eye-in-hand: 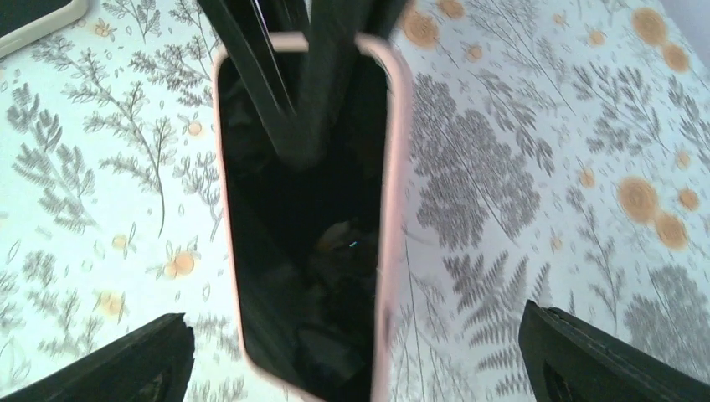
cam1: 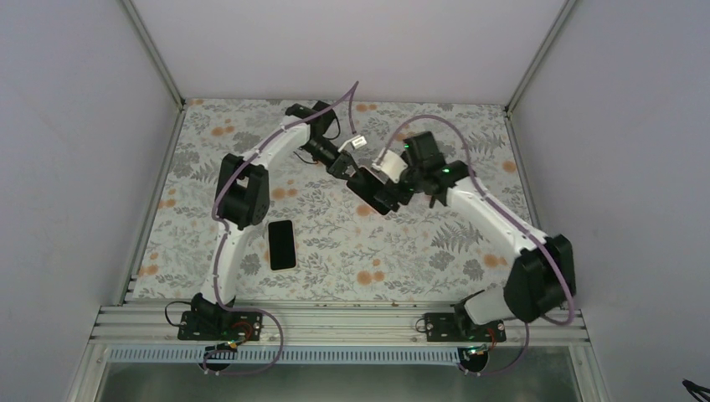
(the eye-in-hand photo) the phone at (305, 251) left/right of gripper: left
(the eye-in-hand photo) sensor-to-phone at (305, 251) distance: 5.3 inches
